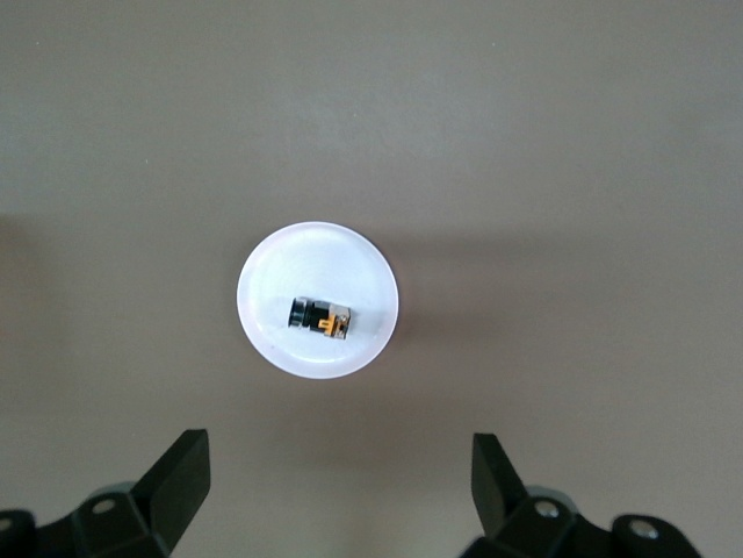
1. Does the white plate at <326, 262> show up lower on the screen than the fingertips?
No
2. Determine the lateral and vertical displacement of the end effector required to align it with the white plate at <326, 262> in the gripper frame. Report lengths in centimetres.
Left 4.0 cm, up 4.0 cm
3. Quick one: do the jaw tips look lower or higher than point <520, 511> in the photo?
Higher
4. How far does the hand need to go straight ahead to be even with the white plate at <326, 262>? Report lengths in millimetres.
352 mm
